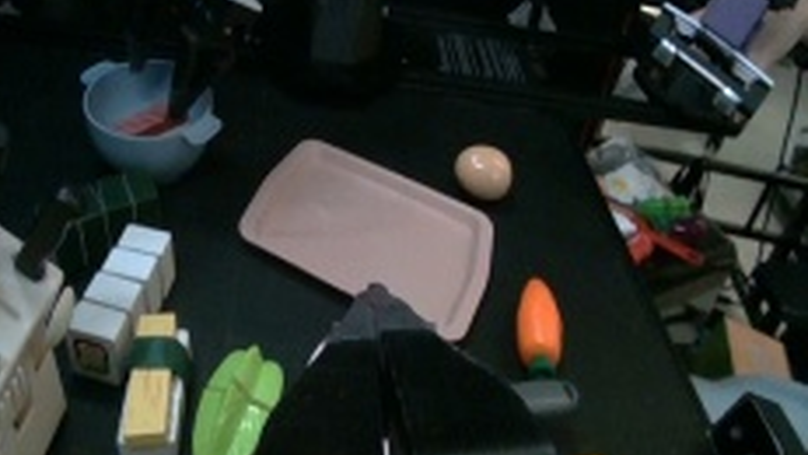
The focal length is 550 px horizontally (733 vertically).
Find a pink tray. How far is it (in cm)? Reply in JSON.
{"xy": [351, 222], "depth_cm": 54.1}
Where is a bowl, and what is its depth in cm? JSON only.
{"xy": [113, 92], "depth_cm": 57.1}
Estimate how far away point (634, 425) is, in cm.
43.2
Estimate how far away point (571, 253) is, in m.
0.554
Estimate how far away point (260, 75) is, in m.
0.683
